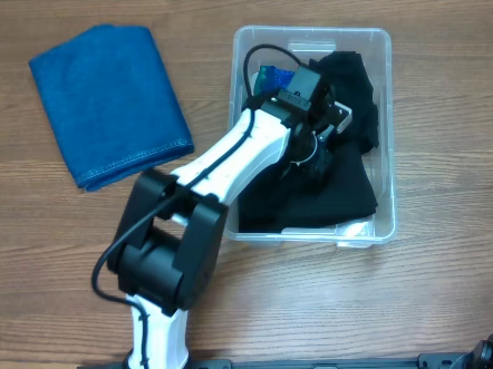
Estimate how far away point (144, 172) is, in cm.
49.1
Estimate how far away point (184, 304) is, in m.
0.496
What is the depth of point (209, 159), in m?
0.535
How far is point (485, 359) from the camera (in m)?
0.699
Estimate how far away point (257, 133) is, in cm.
59.5
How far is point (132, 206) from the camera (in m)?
0.490
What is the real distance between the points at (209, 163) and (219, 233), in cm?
7.9
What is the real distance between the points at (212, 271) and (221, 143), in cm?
14.0
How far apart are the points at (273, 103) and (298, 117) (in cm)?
3.8
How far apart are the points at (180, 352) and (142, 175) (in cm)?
29.0
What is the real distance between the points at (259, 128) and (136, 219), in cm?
18.4
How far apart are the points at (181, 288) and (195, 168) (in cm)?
11.9
